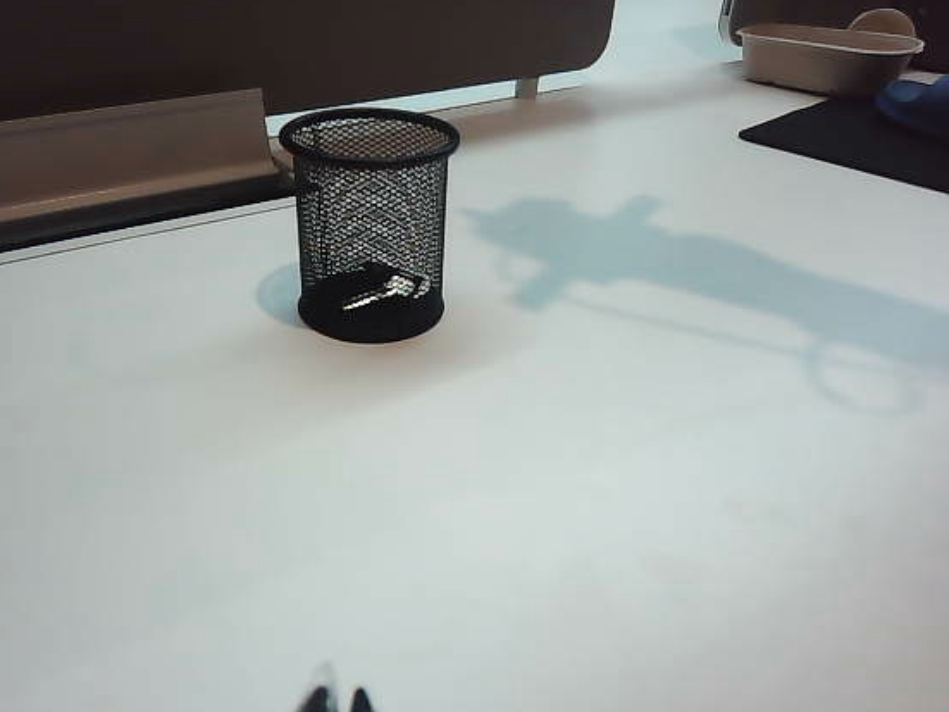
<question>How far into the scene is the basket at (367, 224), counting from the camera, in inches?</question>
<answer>about 15.2 inches</answer>
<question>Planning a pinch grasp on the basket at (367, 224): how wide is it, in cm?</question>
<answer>about 7.8 centimetres</answer>
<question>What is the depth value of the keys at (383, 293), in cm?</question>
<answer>about 40.8 centimetres</answer>
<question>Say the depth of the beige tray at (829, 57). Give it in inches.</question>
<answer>about 32.7 inches</answer>
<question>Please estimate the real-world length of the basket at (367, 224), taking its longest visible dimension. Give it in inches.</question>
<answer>about 4.9 inches</answer>
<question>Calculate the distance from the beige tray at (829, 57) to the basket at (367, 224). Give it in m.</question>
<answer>about 0.701 metres</answer>
